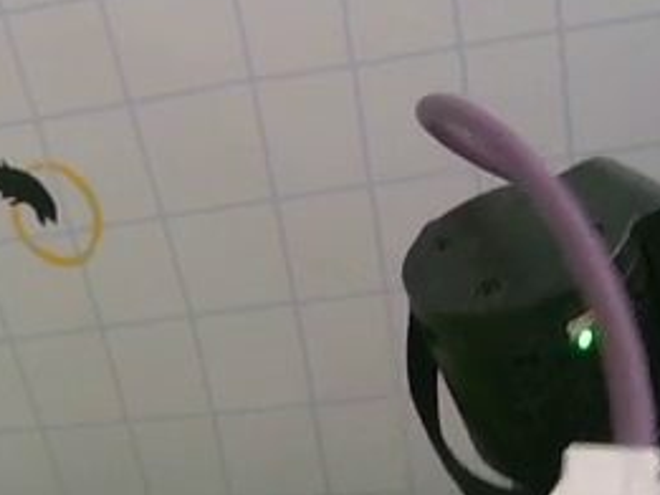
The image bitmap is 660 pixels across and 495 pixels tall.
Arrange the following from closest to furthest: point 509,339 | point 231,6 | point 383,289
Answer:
point 509,339 < point 231,6 < point 383,289

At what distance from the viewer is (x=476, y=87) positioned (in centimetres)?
64.6

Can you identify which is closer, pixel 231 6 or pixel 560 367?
pixel 560 367

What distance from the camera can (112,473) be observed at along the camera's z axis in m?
0.786

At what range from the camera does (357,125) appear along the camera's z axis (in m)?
0.659

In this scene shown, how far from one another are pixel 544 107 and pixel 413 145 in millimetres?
84

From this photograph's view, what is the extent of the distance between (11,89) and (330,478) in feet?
1.250

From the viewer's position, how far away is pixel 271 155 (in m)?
0.668

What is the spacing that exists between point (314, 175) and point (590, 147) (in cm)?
17.6

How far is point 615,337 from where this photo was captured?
22.4cm

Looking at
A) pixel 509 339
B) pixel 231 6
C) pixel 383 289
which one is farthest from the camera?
pixel 383 289

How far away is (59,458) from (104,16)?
1.190 ft

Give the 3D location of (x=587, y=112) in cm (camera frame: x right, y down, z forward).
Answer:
(15.9, -8.4, 65.1)

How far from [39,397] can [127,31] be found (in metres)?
0.303

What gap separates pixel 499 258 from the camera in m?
0.247

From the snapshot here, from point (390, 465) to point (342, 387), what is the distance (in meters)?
0.079

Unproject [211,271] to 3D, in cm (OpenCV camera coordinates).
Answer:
(-8.6, 1.7, 70.7)

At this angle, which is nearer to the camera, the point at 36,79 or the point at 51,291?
the point at 36,79

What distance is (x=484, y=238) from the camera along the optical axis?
0.256 meters

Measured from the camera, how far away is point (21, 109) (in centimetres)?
65.7

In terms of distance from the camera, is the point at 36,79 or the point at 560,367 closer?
the point at 560,367

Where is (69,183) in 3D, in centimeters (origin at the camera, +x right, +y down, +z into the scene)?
(-18.2, -4.5, 67.9)

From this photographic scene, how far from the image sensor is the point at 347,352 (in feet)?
2.398
